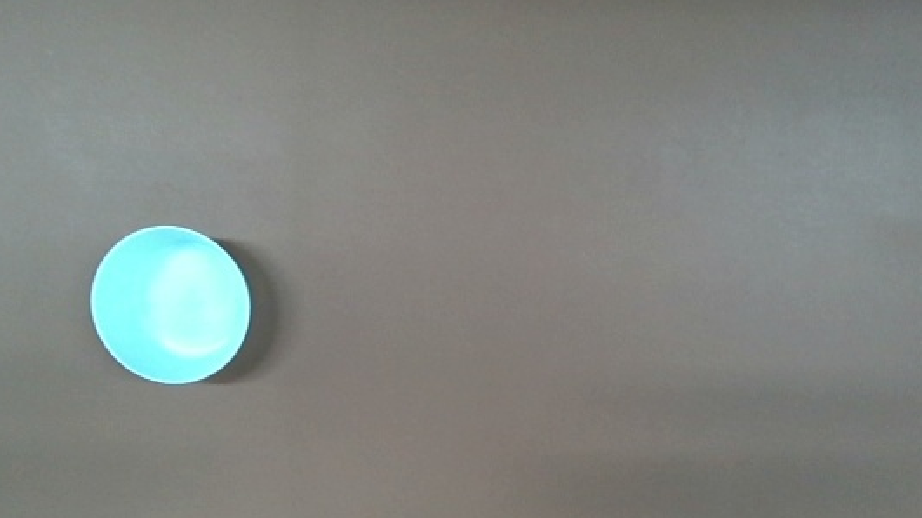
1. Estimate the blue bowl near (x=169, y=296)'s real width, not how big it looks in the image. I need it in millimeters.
119 mm
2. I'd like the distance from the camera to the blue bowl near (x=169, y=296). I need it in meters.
0.543 m
